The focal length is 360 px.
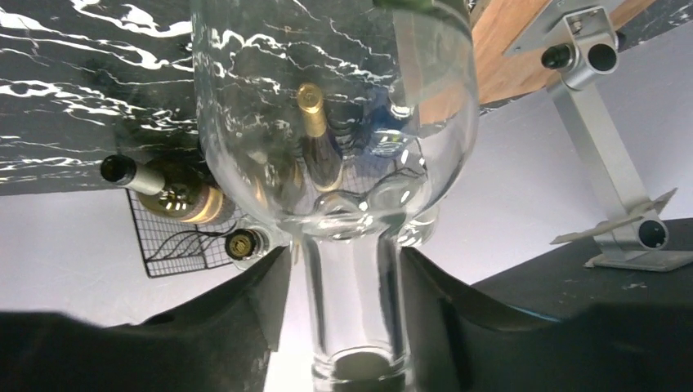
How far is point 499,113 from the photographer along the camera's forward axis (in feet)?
2.256

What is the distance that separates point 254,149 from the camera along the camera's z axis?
91mm

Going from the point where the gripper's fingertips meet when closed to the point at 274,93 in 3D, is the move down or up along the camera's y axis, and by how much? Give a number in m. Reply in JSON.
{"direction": "up", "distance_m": 0.044}

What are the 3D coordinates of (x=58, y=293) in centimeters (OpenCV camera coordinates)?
(-38.9, 12.7, 47.2)

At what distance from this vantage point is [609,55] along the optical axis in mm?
330

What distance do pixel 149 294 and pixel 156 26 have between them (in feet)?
1.466

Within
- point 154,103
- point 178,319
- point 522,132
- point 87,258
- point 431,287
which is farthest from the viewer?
point 522,132

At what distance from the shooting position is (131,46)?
244 mm

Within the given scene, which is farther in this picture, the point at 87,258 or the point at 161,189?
the point at 87,258

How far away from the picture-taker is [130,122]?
1.147 feet

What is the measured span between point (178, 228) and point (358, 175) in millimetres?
593

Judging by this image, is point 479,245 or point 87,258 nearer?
point 87,258

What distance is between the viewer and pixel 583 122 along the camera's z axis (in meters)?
0.361

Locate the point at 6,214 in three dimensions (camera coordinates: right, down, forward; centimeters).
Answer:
(-44.4, 1.9, 45.8)

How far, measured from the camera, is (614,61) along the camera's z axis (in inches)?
12.99

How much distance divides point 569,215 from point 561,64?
0.377 meters

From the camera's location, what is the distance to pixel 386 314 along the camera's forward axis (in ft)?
0.354

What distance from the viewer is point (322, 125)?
3.26 inches

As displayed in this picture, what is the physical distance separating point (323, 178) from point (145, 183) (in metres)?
0.335

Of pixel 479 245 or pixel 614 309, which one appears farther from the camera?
pixel 479 245

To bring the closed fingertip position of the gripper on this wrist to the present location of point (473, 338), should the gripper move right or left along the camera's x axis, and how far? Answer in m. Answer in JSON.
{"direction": "right", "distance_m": 0.021}

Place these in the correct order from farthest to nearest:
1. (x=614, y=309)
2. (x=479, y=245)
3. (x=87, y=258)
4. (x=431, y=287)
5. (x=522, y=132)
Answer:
(x=479, y=245) → (x=522, y=132) → (x=87, y=258) → (x=431, y=287) → (x=614, y=309)

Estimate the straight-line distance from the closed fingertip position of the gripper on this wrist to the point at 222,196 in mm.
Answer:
391

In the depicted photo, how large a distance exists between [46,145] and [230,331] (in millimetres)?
402

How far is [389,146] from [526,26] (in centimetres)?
34.7

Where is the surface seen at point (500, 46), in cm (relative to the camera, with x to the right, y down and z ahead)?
(16.4, -16.5, 37.7)

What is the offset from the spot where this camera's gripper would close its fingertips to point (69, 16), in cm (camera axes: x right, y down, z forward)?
(-16.2, -12.8, 5.8)
